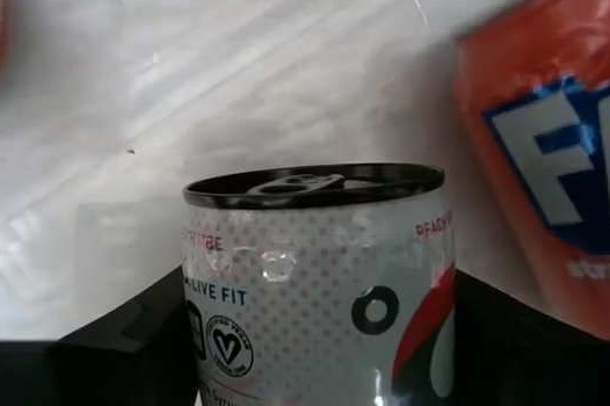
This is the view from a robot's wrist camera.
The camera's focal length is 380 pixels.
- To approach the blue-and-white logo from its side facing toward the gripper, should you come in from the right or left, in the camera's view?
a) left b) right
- a
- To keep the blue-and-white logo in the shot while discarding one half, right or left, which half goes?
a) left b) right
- a
